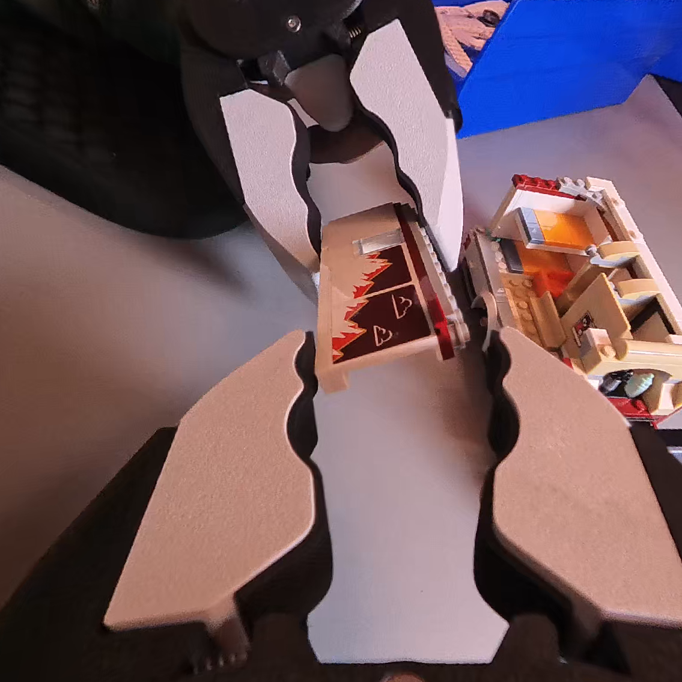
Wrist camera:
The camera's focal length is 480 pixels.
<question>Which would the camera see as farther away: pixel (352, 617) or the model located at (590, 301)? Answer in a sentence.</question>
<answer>Of pixel (352, 617) and the model located at (590, 301), the one farther from the camera is the model located at (590, 301).</answer>
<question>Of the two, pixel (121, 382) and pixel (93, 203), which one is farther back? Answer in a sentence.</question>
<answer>Of the pair pixel (121, 382) and pixel (93, 203), the one farther out is pixel (93, 203).</answer>
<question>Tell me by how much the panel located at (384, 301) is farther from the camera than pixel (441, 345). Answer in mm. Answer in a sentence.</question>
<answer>The distance from the camera to the panel located at (384, 301) minus the distance to pixel (441, 345) comes out to 23 mm.</answer>
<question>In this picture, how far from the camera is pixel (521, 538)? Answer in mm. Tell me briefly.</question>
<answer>Pixel (521, 538) is at a depth of 66 mm.</answer>
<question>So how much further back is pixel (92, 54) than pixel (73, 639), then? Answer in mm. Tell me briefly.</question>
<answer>Relative to pixel (73, 639), pixel (92, 54) is further back by 245 mm.</answer>
